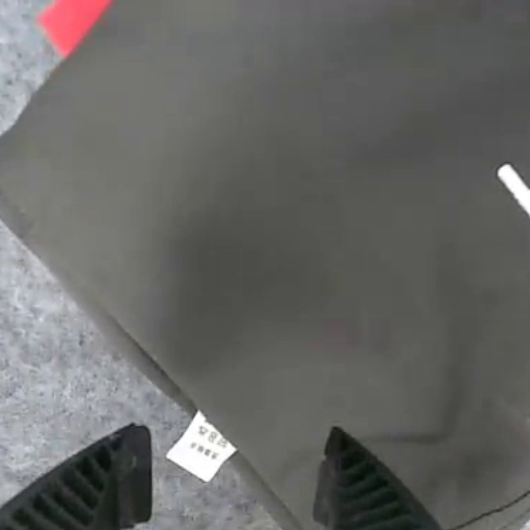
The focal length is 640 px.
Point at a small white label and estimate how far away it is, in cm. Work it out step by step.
Location: (203, 448)
Endpoints: (186, 468), (217, 431)
Apparent span = √((217 - 186)² + (468 - 431)²) = 48 px
Actual span ≈ 1.2 cm
Distance = focal length × actual span / apparent span = 640 × 1.2 / 48 = 16.0 cm
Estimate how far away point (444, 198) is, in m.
0.145
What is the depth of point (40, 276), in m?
0.203
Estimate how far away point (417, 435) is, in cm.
16.2
